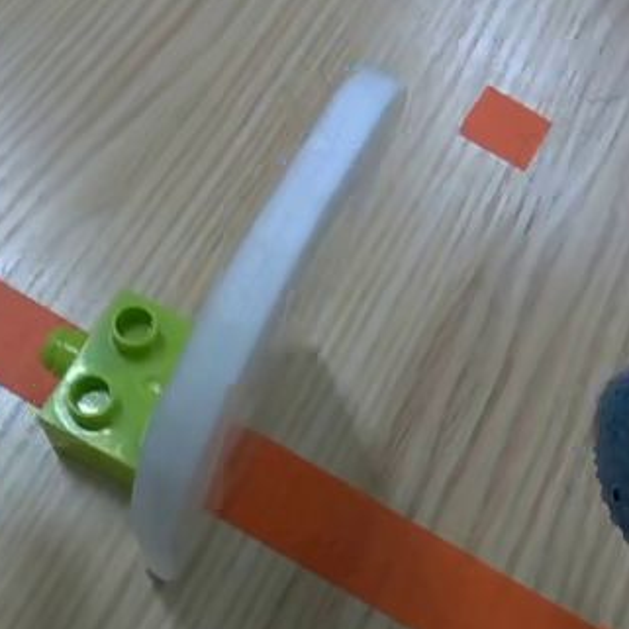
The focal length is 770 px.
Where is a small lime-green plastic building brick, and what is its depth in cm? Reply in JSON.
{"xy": [116, 367], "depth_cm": 15.2}
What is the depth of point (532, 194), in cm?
19.6
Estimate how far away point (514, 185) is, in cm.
19.6
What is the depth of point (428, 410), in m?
0.175
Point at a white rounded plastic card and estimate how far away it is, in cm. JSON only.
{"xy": [208, 396], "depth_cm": 7.7}
